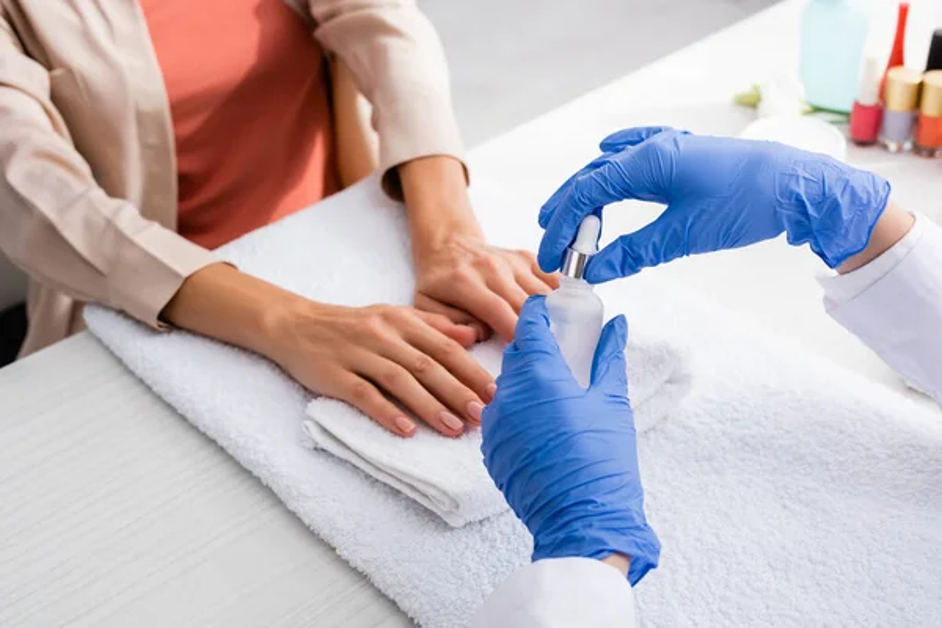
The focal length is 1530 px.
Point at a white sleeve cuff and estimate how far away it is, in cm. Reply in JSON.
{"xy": [870, 270], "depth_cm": 93.9}
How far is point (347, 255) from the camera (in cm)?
109.9
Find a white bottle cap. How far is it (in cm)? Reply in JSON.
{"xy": [581, 248], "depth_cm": 85.8}
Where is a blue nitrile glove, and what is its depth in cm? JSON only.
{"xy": [715, 200], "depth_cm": 90.0}
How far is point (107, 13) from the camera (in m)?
1.171
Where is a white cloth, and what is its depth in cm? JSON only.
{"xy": [462, 459], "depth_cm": 90.8}
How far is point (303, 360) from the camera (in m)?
0.986
